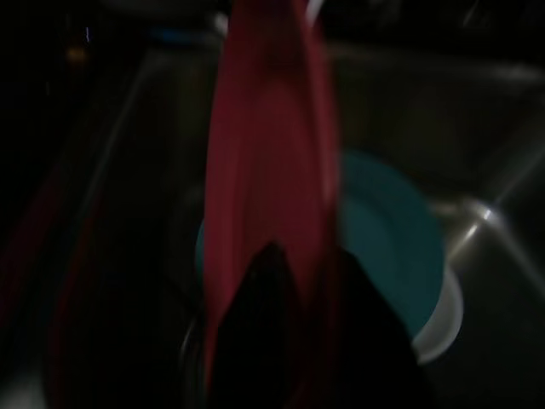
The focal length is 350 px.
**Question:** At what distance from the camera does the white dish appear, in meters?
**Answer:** 0.340

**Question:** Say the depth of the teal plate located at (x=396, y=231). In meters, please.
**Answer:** 0.299

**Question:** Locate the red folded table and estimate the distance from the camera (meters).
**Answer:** not in the image

